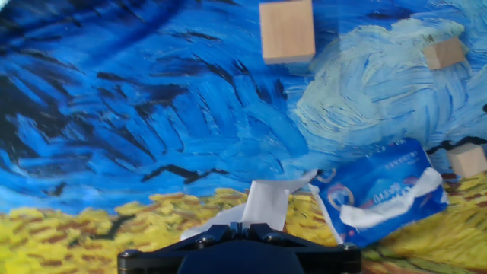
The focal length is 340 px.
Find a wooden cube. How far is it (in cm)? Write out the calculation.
Position in the image: (286, 16)
Opposite edges: (261, 34), (313, 29)
Size in the image = √((313 - 261)² + (34 - 29)²) = 52 px
Physical size ≈ 5.9 cm
Depth = focal length × physical size / size in the image = 340 × 5.9 / 52 = 38.6 cm
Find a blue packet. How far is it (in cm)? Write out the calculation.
Position in the image: (381, 192)
Opposite edges: (325, 217), (431, 168)
Size in the image = √((431 - 325)² + (217 - 168)²) = 117 px
Physical size ≈ 13.3 cm
Depth = focal length × physical size / size in the image = 340 × 13.3 / 117 = 38.6 cm
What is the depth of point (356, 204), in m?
0.406
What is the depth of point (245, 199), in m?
0.464
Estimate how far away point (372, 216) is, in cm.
38.6
